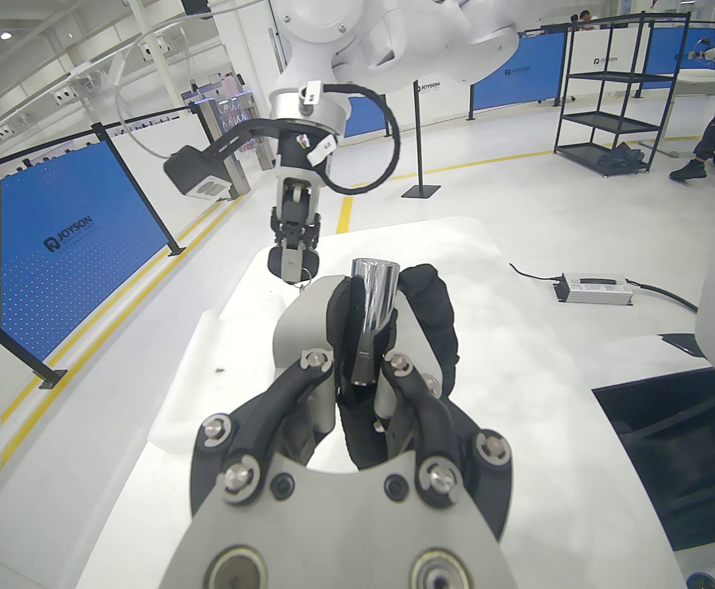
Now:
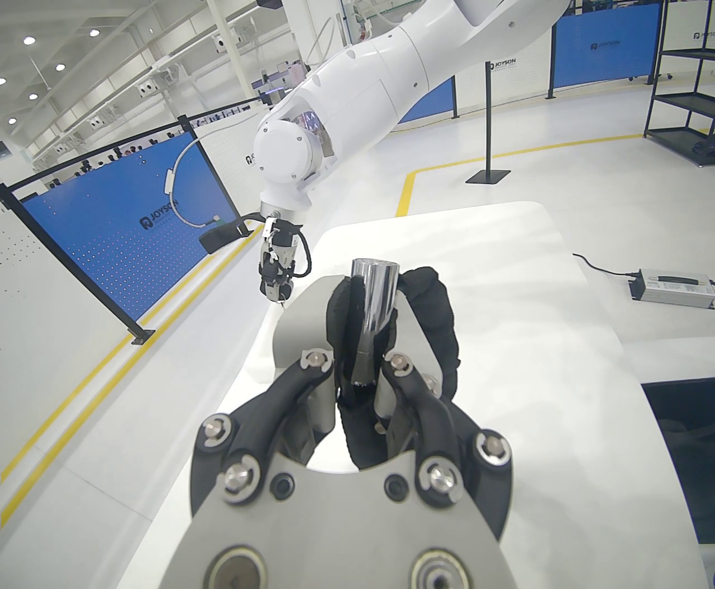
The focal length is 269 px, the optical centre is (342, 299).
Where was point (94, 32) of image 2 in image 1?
[5, 35]
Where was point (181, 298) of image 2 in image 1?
[100, 329]
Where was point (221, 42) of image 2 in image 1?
[148, 51]
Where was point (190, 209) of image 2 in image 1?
[104, 228]
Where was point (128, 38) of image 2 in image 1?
[44, 42]
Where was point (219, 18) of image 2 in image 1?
[145, 27]
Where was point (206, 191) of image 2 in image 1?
[128, 206]
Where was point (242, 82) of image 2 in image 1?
[170, 92]
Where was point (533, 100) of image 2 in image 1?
[456, 121]
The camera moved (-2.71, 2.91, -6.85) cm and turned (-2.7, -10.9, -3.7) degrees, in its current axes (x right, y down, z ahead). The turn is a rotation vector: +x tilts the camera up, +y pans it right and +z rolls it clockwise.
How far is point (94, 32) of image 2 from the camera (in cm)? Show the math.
Same point in image 1: (5, 35)
Lens distortion: too large to triangulate
Estimated depth: about 348.4 cm
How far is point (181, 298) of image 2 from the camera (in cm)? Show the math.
Same point in image 1: (100, 329)
Lens distortion: too large to triangulate
Estimated depth: about 223.9 cm
